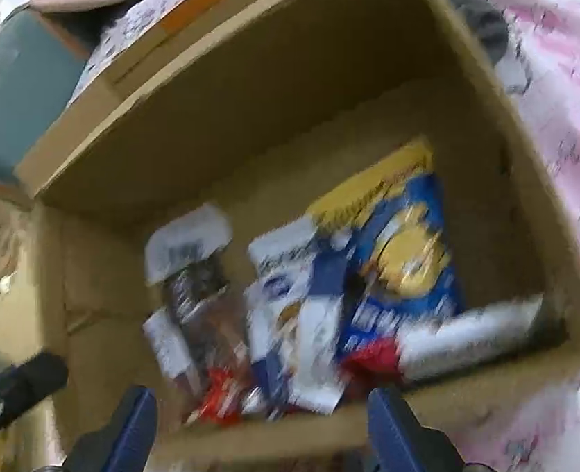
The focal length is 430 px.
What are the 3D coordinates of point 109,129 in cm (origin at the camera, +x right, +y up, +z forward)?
(-10.3, 6.4, 22.8)

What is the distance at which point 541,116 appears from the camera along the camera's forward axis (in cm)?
22.0

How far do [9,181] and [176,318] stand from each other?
0.435 m

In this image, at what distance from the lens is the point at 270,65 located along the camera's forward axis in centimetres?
21.5

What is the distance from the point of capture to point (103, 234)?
0.310 m

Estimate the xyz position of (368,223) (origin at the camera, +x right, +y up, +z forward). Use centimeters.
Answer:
(4.0, 0.7, 21.5)

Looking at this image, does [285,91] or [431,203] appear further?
[285,91]

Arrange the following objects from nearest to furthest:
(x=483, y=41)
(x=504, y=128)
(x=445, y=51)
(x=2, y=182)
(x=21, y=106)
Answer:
(x=504, y=128) < (x=445, y=51) < (x=483, y=41) < (x=2, y=182) < (x=21, y=106)

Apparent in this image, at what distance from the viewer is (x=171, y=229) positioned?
31.6cm

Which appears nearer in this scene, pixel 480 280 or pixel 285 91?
pixel 480 280

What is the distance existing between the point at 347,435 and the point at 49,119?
72.1cm

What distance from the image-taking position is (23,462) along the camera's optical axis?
3.977 ft

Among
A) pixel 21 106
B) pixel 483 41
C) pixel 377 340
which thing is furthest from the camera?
pixel 21 106

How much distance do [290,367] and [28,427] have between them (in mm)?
1580

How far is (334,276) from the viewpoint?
0.702ft

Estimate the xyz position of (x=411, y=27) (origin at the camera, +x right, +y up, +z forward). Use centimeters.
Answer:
(6.4, 11.1, 20.1)

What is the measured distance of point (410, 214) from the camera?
202mm

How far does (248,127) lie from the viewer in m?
0.262

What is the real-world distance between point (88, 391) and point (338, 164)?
0.716 ft

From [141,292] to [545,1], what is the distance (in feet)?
1.260

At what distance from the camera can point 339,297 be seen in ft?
0.676

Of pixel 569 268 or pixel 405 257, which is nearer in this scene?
pixel 569 268

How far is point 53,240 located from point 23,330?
1658 millimetres
